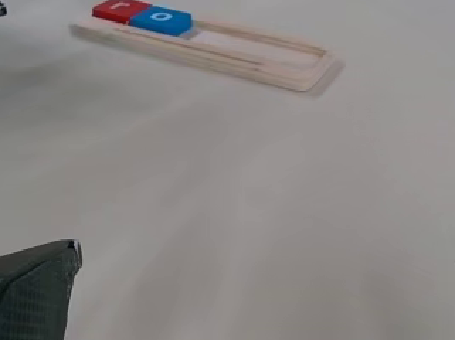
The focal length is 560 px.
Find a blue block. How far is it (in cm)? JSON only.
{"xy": [165, 20], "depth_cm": 36.2}
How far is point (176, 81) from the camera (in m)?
0.322
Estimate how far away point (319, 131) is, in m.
0.282
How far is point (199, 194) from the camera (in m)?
0.233
